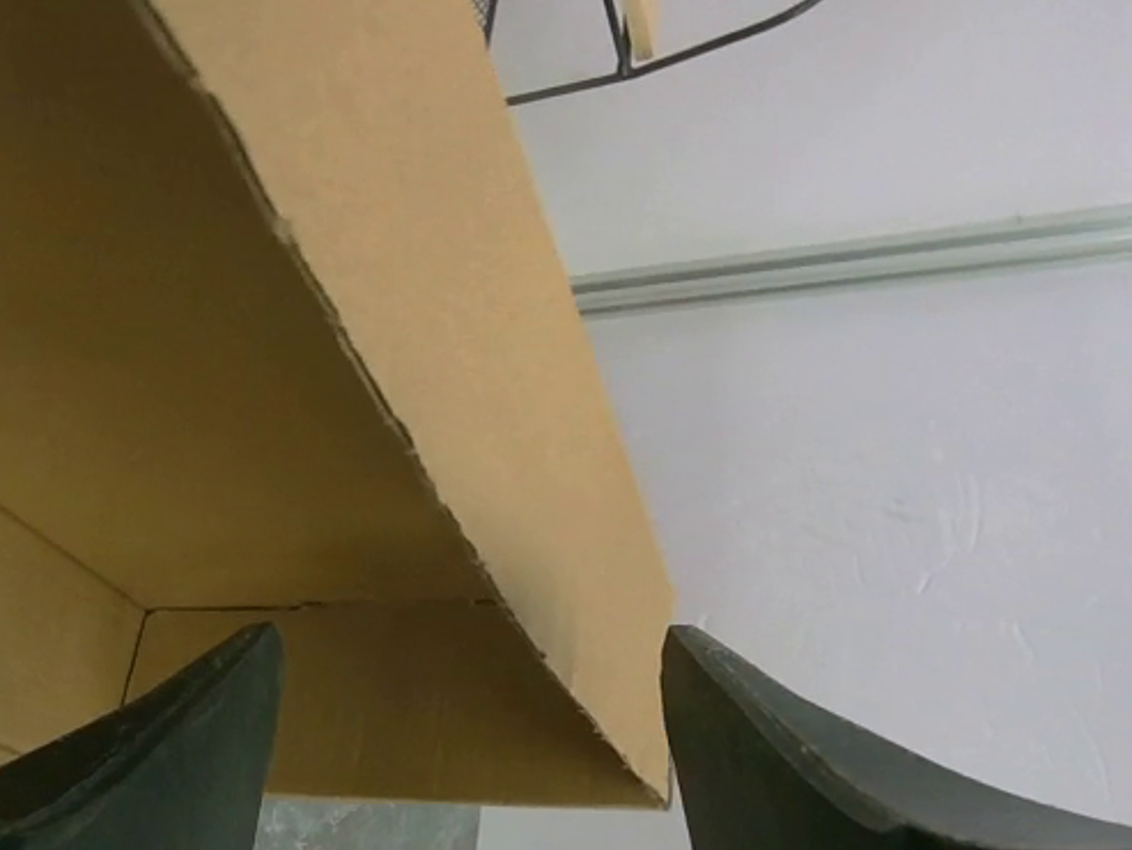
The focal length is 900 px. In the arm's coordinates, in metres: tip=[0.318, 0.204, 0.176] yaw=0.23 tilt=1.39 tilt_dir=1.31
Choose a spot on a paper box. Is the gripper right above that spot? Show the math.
Paper box: pixel (154, 451)
Going straight down, the gripper lands at: (469, 637)
Offset right in the image ~ 0.019 m (measured parallel to the ground, though from here the point appears left of the landing spot)
Offset up in the image ~ 0.045 m
Image right, in the arm's axes = (cos(yaw), sin(yaw)) = (cos(0.23), sin(0.23)) = (0.974, 0.228)
Image up, in the arm's axes = (-sin(yaw), cos(yaw)) = (-0.228, 0.974)
Move = offset right * image right + offset up * image up = 0.019 * (0.974, 0.228) + 0.045 * (-0.228, 0.974) = (0.008, 0.048) m
Goal = tip + move = (0.318, 0.204) + (0.008, 0.048) = (0.326, 0.252) m
Distance to move = sqrt(0.008**2 + 0.048**2) = 0.049 m
Lined up (within 0.02 m)? 0.049 >= 0.02, so no
